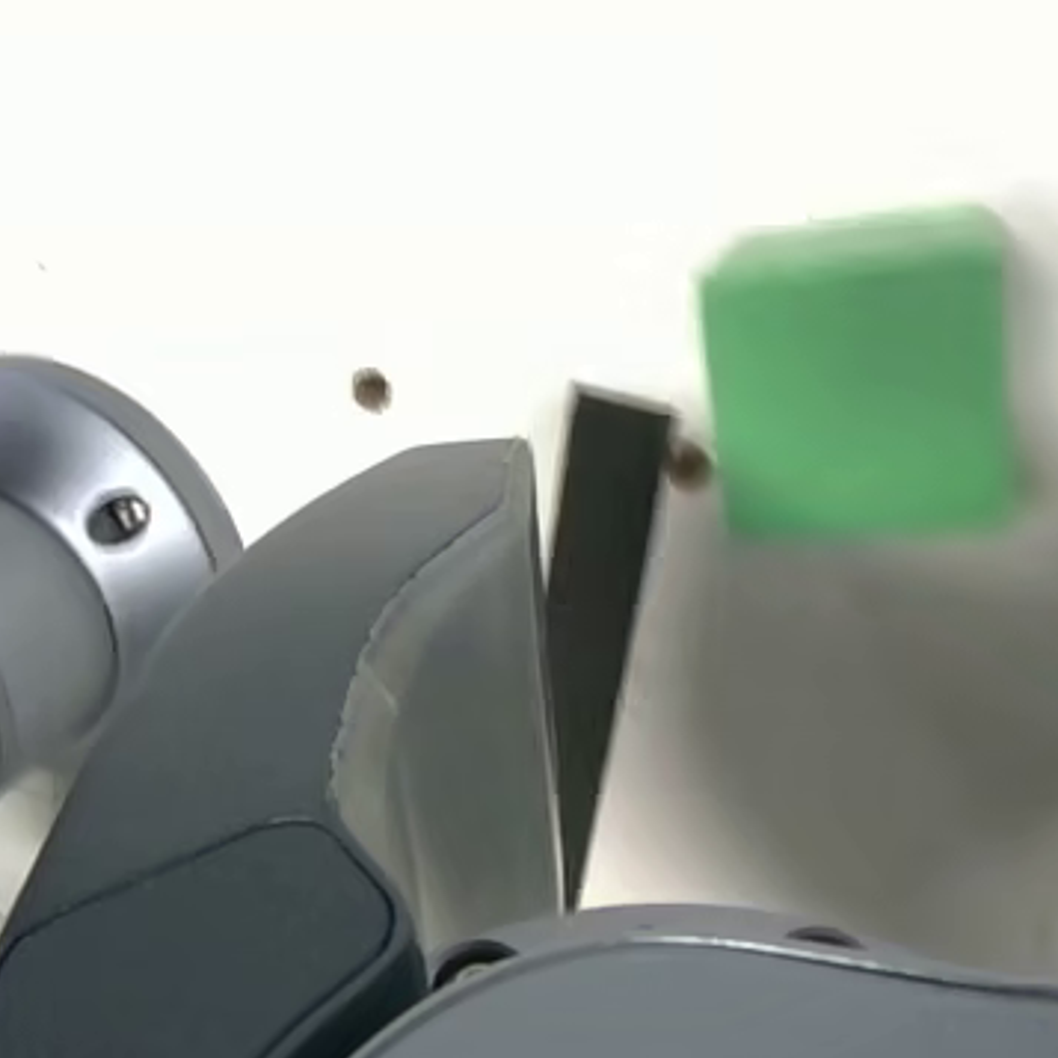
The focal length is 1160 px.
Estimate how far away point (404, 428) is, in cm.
23.0
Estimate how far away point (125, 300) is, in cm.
23.9
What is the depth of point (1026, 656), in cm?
20.8
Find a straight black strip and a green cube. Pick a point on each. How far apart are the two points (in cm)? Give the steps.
Straight black strip: pixel (617, 437), depth ≈ 21.6 cm
Green cube: pixel (854, 336), depth ≈ 15.6 cm
Gap across the image ≈ 2.8 cm
Depth gap = 21.6 − 15.6 = 6.0 cm
Distance = √(gap across the image² + depth gap²) = √(2.8² + 6.0²) = 6.6 cm
